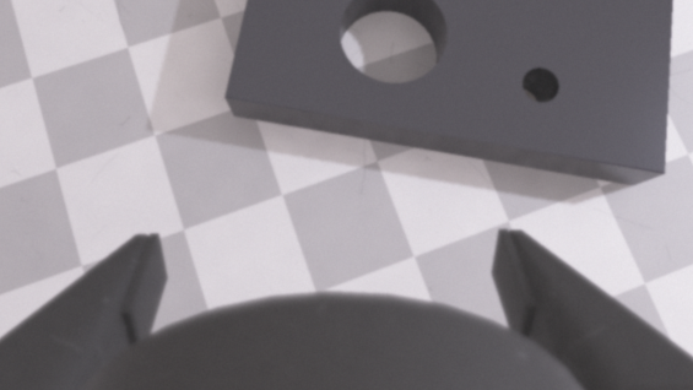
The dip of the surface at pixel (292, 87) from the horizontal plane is 0°.
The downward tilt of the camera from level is 80°.
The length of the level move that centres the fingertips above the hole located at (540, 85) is 11.1 cm.
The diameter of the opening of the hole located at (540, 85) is 1.5 cm.
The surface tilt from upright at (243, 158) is 90°.
